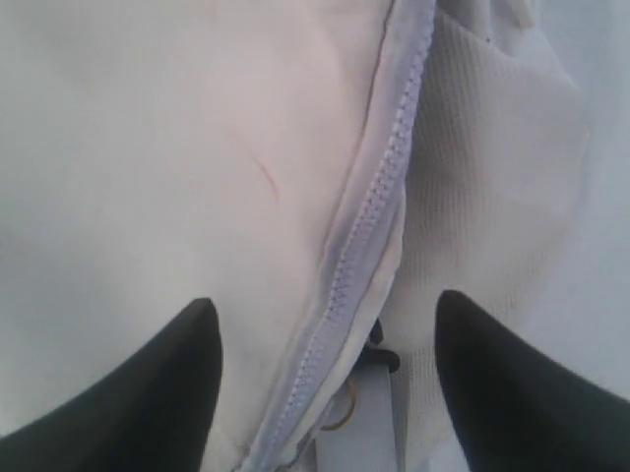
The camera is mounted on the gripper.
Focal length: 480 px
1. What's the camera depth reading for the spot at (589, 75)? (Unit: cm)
Estimated at 23.2 cm.
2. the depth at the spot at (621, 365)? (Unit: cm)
About 24.3 cm.
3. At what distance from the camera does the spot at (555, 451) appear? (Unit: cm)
Around 6.3 cm.
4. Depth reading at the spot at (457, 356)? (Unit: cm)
About 10.2 cm.
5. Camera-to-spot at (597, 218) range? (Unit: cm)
23.8 cm.
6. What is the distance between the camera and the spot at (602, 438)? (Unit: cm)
6.0 cm from the camera.
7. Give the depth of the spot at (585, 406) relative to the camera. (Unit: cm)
6.9 cm or so.
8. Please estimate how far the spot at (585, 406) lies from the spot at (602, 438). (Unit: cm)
Approximately 0.9 cm.
